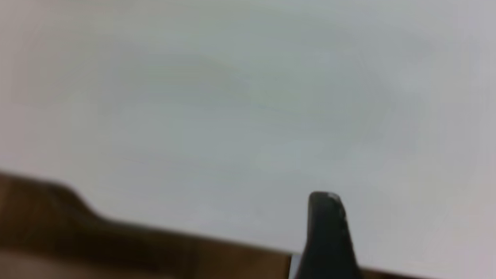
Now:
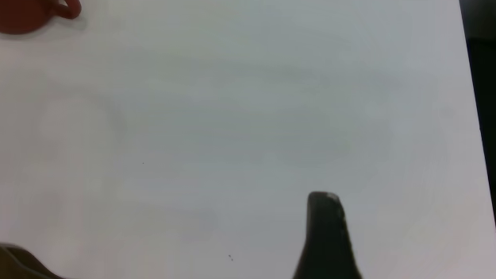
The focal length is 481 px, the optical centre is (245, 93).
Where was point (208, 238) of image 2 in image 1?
[238, 192]
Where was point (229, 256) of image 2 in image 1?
[256, 211]
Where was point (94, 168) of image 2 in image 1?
[137, 117]
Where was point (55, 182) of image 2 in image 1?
[100, 126]
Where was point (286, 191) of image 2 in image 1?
[315, 156]
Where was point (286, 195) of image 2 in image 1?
[316, 160]
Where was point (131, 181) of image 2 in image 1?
[170, 132]
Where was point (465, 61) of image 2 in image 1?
out of view
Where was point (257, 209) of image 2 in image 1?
[286, 170]
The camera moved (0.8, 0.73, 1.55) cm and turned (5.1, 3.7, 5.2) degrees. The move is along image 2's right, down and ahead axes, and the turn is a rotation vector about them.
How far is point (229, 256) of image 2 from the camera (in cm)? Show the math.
Same point in image 1: (256, 211)
Lens distortion: small
Corrected for the turn = (256, 211) rotated by (-5.1, -3.7, -5.2) degrees = (238, 257)
Shift in x = 238 − 229 = 9 px, too small to triangulate
Depth ≈ 44.1 cm
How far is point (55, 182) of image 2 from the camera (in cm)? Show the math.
Same point in image 1: (100, 126)
Lens distortion: small
Corrected for the turn = (100, 126) rotated by (-5.1, -3.7, -5.2) degrees = (69, 186)
Shift in x = 69 − 55 = 14 px
Pixels from centre = 69 − 245 = -176 px
Depth = (focal length × move right − pixels from centre × move ahead) ÷ shift = (481 × 0.8 − (-176) × 1.55) ÷ 14 = (384.8 − (-272.8)) ÷ 14 = 657.6 ÷ 14 = 47.0 cm
